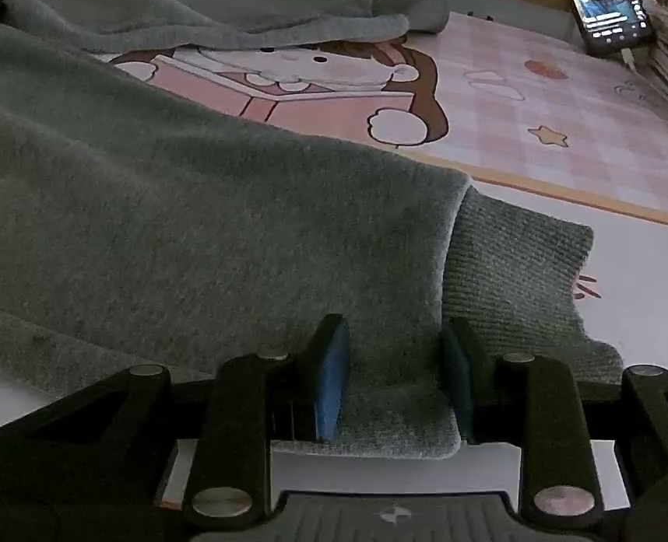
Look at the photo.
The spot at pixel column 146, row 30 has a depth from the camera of 347 mm.
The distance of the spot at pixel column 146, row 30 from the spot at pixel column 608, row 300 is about 319 mm.
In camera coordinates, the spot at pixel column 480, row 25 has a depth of 514 mm.
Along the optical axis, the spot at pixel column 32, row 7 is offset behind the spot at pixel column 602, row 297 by 90 mm.
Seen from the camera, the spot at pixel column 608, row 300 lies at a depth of 216 mm.
